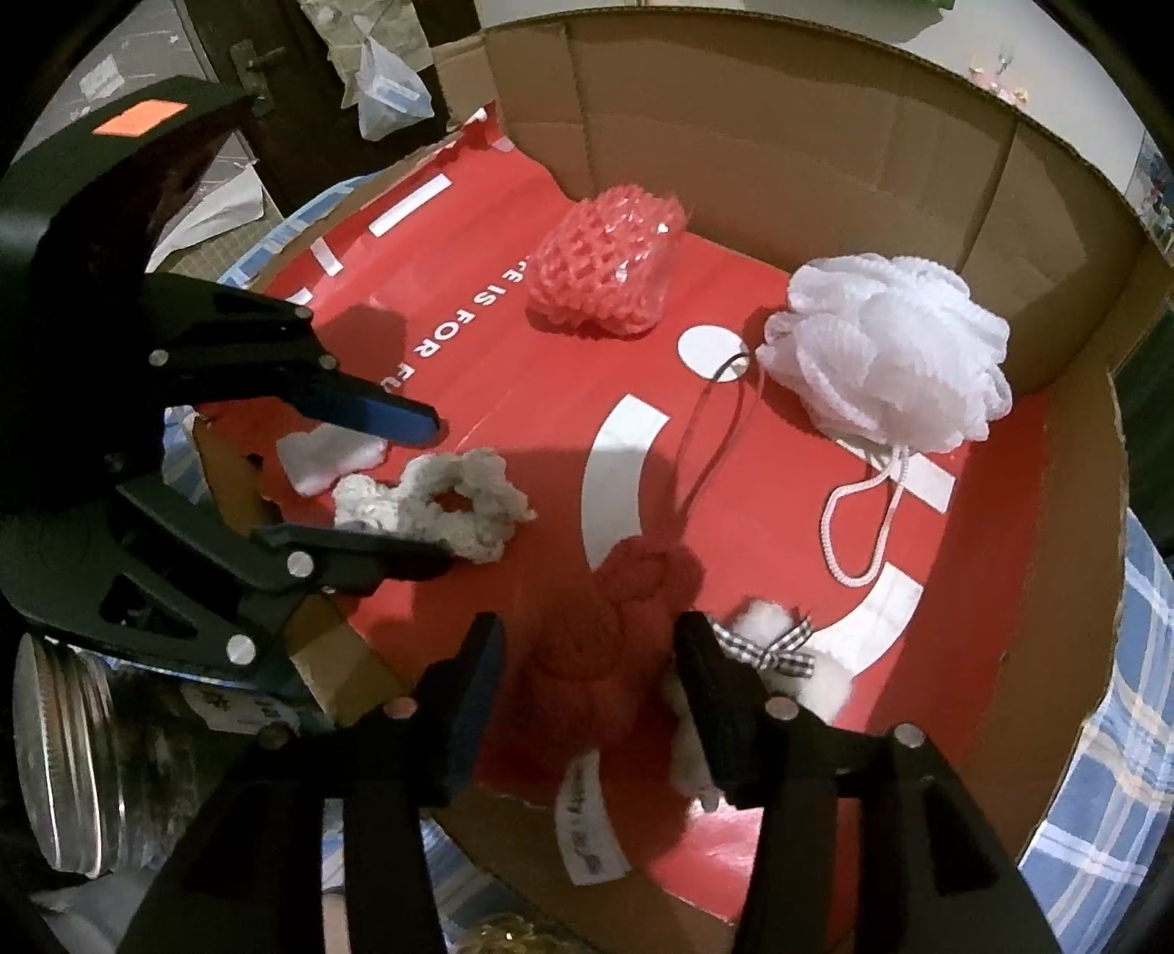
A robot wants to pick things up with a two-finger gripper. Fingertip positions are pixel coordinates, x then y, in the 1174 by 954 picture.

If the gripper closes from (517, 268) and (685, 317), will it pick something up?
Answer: Yes

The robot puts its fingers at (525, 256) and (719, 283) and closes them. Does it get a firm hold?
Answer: Yes

